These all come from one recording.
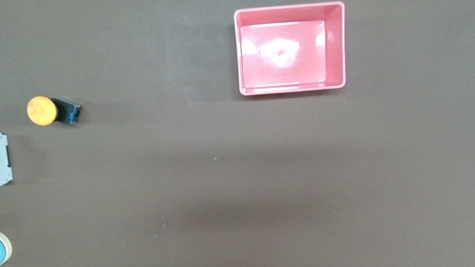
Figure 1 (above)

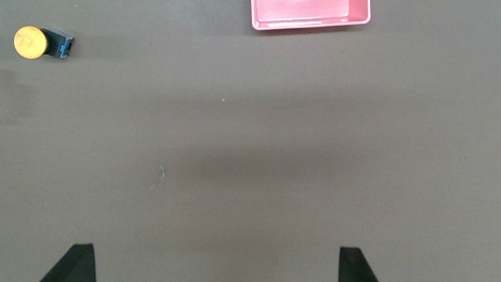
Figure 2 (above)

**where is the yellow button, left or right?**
left

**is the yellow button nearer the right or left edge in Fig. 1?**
left

